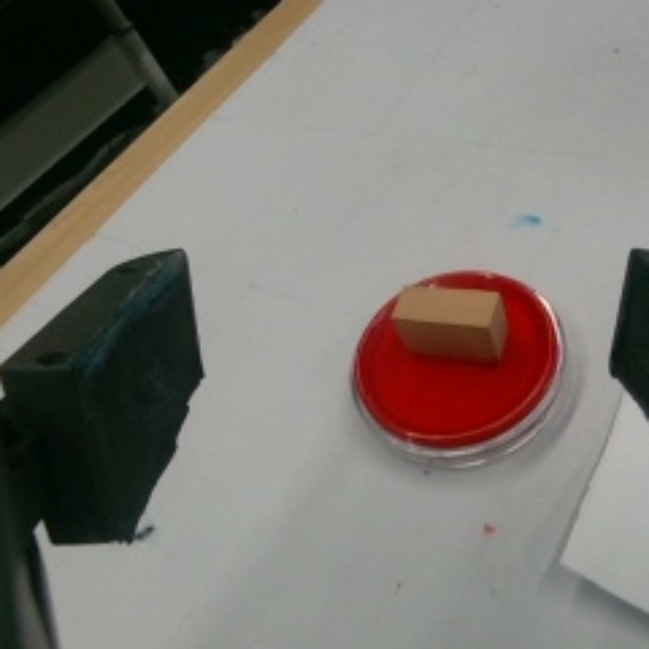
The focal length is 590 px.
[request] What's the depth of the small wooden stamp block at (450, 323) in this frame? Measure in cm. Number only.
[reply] 19.4
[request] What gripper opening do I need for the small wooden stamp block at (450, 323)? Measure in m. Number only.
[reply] 0.024
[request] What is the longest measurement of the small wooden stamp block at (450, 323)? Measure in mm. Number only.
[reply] 39
